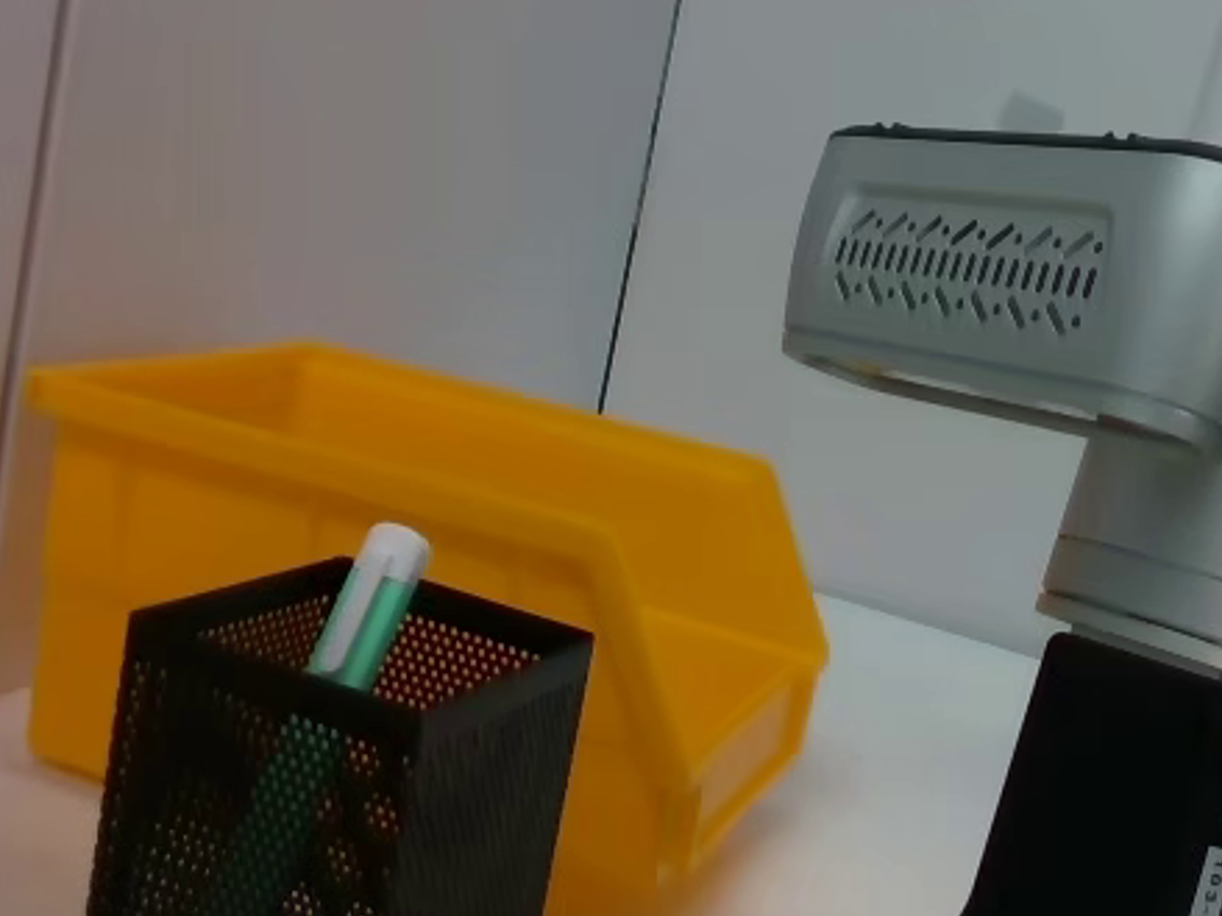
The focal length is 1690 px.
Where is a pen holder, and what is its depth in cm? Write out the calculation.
Location: (327, 853)
Endpoints: (106, 775), (555, 841)
Size in pixels = √((555 - 106)² + (841 - 775)²) = 454 px
Real size ≈ 9.6 cm
Distance from the camera = focal length · real size / size in pixels = 1690 · 9.6 / 454 = 35.7 cm
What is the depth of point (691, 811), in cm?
46.2
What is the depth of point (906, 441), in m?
0.879
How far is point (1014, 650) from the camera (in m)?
0.872
